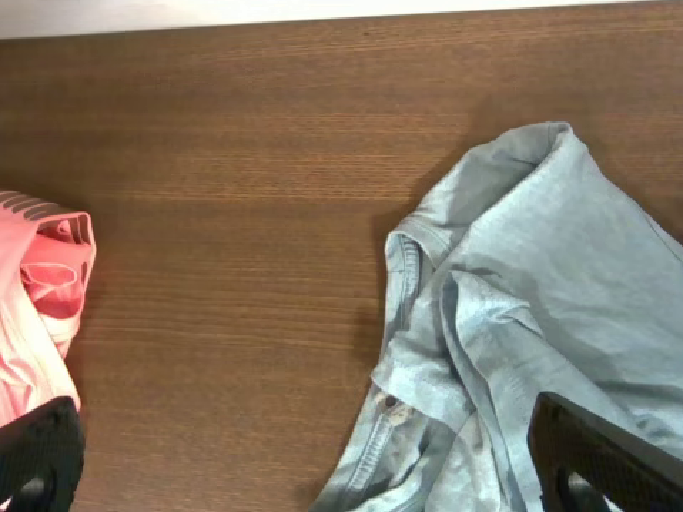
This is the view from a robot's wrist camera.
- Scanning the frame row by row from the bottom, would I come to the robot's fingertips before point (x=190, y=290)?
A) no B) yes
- B
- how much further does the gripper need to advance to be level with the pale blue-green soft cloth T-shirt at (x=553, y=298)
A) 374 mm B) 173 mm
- B
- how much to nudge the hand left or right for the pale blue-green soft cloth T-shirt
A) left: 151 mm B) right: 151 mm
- B
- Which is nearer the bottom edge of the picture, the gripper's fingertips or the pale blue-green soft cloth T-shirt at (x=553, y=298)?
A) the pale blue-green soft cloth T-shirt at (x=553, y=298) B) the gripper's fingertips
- B
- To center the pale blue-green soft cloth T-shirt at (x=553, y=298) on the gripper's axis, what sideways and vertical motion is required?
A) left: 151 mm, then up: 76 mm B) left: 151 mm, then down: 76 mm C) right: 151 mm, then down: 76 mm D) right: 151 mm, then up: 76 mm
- C
